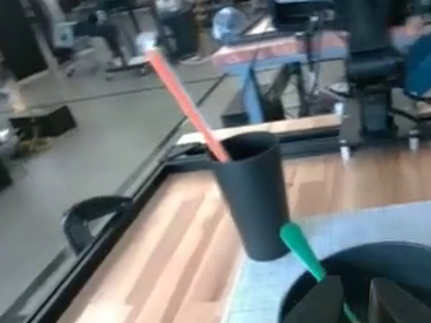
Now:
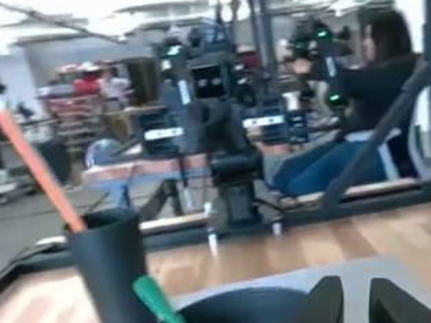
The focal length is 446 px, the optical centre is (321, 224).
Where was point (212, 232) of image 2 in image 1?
[344, 145]
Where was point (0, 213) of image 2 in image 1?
[143, 83]
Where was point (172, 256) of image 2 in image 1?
[304, 166]
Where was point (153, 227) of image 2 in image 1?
[285, 131]
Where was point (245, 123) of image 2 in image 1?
[392, 34]
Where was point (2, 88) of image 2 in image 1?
out of view
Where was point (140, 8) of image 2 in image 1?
out of view
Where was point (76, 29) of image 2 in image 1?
out of view
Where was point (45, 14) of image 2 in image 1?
out of view
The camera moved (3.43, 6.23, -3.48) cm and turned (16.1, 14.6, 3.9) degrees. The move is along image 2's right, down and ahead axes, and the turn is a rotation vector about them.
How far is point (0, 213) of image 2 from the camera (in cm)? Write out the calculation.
Same point in image 1: (143, 83)
Lens distortion: too large to triangulate
Estimated depth ≈ 460.5 cm
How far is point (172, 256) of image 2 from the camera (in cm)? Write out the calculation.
Same point in image 1: (304, 166)
Lens distortion: small
Without the rotation = (304, 166) rotated by (-16.1, -14.6, -3.9) degrees = (186, 298)
Shift in y = 298 − 256 = 42 px
Pixels from centre = 298 − 224 = 74 px
Depth = (focal length × move down − pixels from centre × move ahead) ÷ shift = (446 × 6.23 − 74 × (-3.48)) ÷ 42 = (2778.58 − (-257.52)) ÷ 42 = 3036.1 ÷ 42 = 72.3 cm
